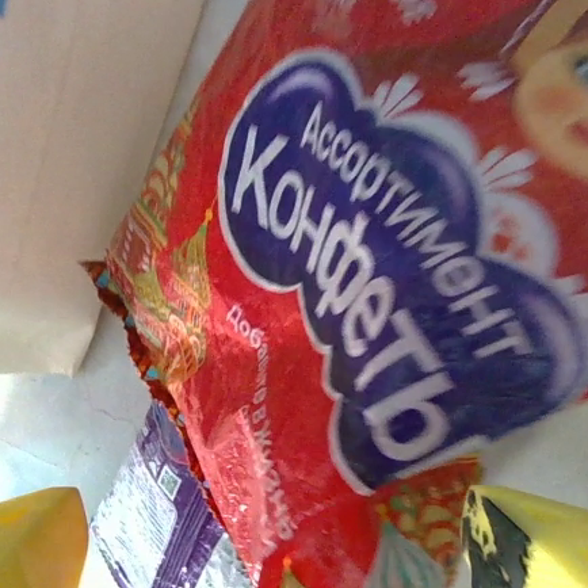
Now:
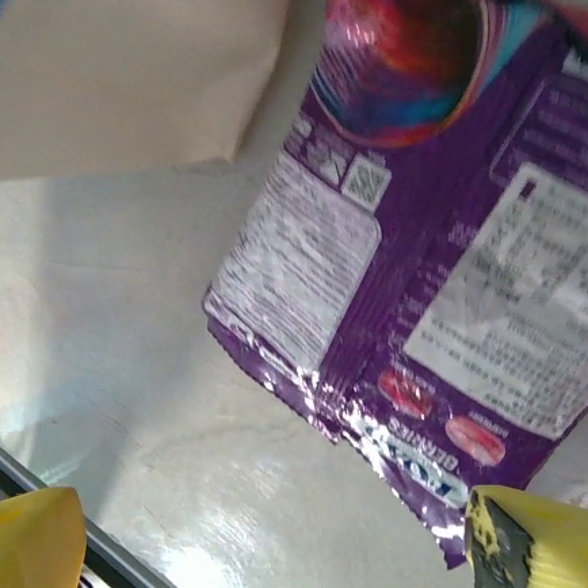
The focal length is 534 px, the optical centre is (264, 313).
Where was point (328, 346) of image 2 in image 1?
[153, 582]
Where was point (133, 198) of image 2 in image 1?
[60, 413]
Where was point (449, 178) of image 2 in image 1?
hidden
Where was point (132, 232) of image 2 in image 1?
[55, 437]
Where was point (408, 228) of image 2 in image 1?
[197, 524]
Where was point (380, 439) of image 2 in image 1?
out of view
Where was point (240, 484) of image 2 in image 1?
out of view
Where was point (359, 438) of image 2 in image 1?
out of view
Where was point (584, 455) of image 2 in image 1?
out of view
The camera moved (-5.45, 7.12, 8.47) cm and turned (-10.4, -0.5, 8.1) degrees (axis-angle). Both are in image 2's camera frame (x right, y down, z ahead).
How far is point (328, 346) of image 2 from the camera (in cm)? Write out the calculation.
Same point in image 1: (153, 582)
Lens distortion: small
Without the rotation = (153, 582) rotated by (10.4, 0.5, -8.1) degrees = (195, 481)
Parallax in y = 481 - 346 = 135 px
Pixels from centre = 481 - 313 = 168 px
Depth = (focal length · move down - pixels from centre · move ahead) / parallax = (534 · 7.12 - 168 · 8.47) / 135 = (3802.08 - 1422.96) / 135 = 2379.12 / 135 = 17.6 cm
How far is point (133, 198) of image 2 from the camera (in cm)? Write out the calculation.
Same point in image 1: (60, 413)
Lens distortion: small
Without the rotation = (60, 413) rotated by (10.4, 0.5, -8.1) degrees = (79, 342)
Parallax in y = 342 - 198 = 144 px
Pixels from centre = 342 - 313 = 29 px
Depth = (focal length · move down - pixels from centre · move ahead) / parallax = (534 · 7.12 - 29 · 8.47) / 144 = (3802.08 - 245.63) / 144 = 3556.45 / 144 = 24.7 cm
